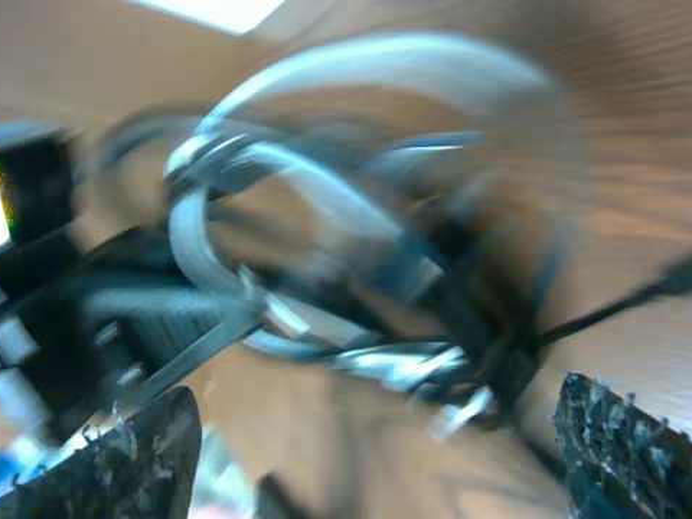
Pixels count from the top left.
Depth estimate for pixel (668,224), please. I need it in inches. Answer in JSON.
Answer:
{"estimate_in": 9.8}
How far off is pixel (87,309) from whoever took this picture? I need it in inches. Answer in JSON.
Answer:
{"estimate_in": 7.5}
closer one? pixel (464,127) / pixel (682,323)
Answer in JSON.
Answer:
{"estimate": "pixel (682,323)"}
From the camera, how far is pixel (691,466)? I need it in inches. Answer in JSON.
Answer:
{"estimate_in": 2.4}
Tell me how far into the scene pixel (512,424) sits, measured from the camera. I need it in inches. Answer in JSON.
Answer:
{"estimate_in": 13.1}
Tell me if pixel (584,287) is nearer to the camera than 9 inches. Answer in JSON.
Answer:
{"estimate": false}
